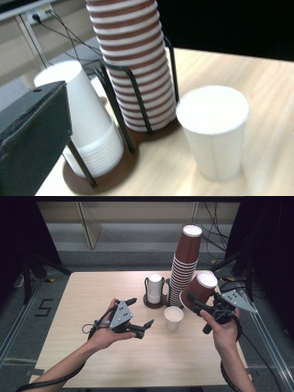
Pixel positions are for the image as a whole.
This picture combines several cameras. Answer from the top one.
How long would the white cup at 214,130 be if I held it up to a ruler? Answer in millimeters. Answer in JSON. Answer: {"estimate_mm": 106}
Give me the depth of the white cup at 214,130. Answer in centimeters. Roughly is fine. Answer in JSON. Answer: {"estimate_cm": 23}
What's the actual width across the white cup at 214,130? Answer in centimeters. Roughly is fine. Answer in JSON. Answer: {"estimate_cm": 6}
